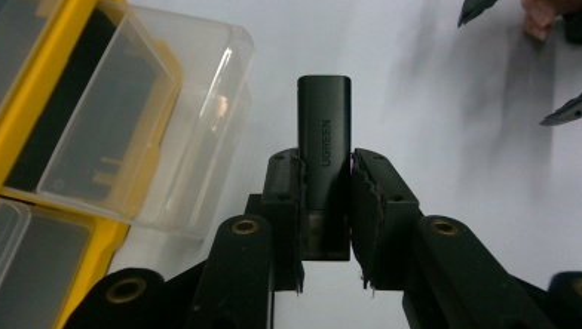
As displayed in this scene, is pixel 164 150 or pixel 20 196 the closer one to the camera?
pixel 20 196

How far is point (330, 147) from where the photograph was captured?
10.0 cm

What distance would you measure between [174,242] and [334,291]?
4.95 inches

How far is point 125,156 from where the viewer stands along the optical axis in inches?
8.77

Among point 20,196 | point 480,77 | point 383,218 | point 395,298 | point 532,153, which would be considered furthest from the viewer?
point 480,77

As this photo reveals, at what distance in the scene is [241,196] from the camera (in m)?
0.255

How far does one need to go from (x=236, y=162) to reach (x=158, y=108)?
72 mm

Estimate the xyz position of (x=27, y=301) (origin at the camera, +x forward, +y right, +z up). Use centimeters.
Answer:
(18.7, -15.2, -7.9)

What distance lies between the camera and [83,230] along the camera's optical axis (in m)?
0.221

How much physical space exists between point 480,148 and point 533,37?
11.9 cm

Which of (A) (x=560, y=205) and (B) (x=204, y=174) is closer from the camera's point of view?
(B) (x=204, y=174)

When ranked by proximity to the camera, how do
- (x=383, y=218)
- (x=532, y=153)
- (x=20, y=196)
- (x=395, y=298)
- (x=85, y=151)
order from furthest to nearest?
(x=532, y=153), (x=395, y=298), (x=85, y=151), (x=20, y=196), (x=383, y=218)

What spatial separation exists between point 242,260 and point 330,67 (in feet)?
0.818

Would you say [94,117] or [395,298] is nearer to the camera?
[94,117]

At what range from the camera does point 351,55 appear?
0.286 meters

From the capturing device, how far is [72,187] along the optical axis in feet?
0.590

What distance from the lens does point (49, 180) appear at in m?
0.164

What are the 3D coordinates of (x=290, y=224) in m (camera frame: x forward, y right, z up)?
(0.077, 0.000, -0.014)

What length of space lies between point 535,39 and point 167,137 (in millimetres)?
329

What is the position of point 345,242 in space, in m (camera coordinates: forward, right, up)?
(0.100, 0.017, -0.024)

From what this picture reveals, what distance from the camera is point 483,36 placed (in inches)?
11.05

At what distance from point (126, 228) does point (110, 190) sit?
4.1cm

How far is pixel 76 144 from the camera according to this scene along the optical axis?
177mm
